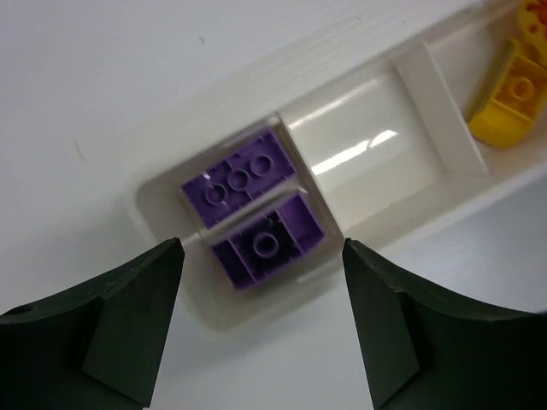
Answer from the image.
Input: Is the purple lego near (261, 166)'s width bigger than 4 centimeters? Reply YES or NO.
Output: NO
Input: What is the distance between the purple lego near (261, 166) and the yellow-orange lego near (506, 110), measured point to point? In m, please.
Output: 0.153 meters
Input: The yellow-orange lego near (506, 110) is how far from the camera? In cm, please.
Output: 20.1 centimeters
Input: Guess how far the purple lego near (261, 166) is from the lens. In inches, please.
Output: 7.7 inches
